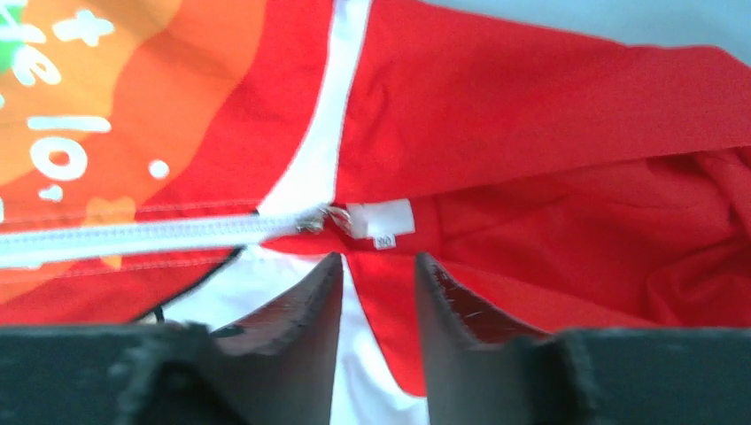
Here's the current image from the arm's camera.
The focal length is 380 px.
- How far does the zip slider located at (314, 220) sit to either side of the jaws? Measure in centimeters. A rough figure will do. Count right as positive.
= -3
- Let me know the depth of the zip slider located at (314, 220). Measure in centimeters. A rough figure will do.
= 18
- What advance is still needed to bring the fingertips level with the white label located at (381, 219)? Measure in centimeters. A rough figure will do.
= 3
